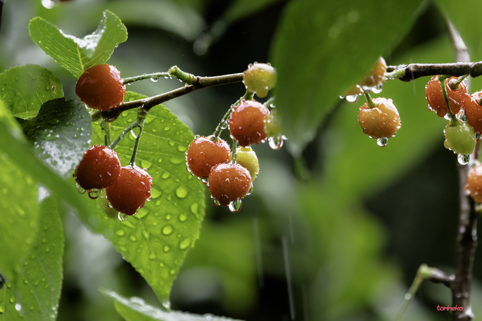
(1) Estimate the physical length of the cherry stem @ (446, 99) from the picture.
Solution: It's 1.1 cm long.
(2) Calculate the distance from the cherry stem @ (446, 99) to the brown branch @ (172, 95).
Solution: 5.3 cm
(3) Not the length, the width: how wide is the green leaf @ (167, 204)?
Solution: Just about 2.5 cm.
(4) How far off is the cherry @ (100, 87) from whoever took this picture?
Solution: About 12.8 cm.
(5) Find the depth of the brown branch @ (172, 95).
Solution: It's roughly 12.8 cm from the lens.
